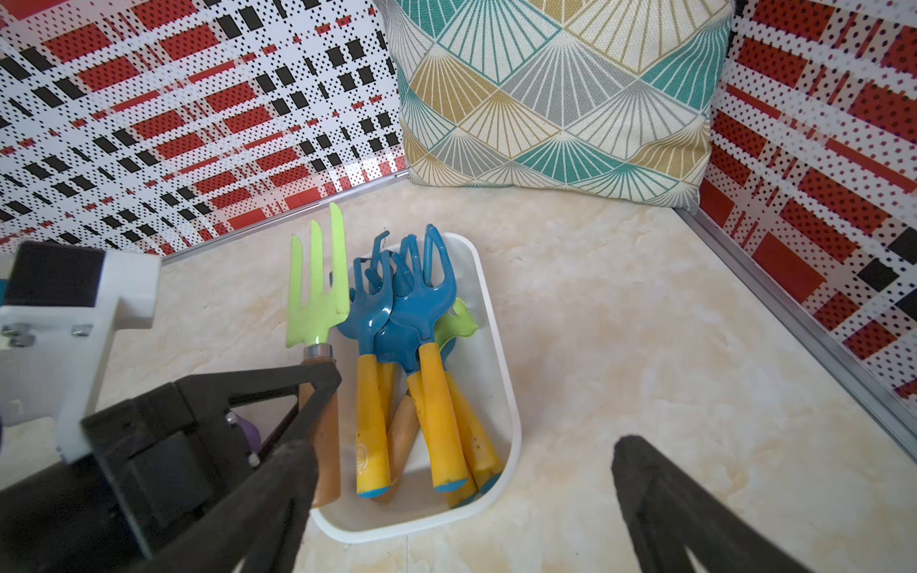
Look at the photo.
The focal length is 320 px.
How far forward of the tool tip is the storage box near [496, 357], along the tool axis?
14.5 centimetres along the approach axis.

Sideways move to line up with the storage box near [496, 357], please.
2.8 centimetres right, approximately.

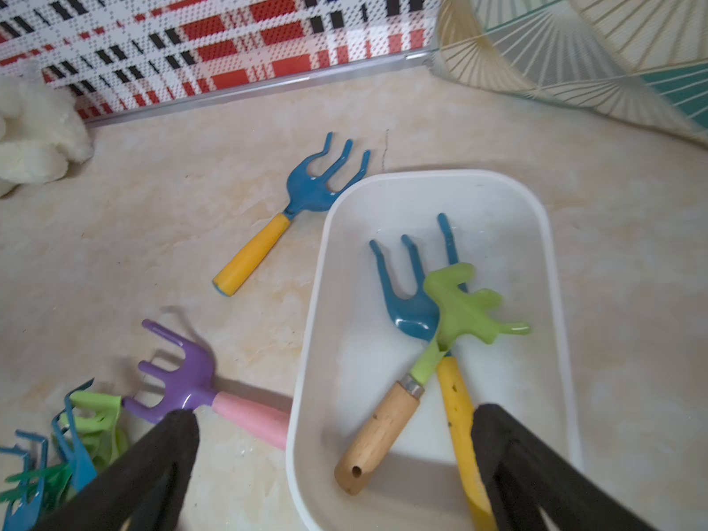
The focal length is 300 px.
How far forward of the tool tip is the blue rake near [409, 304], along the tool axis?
15.3 centimetres along the approach axis.

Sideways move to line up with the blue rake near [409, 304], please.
6.6 centimetres right, approximately.

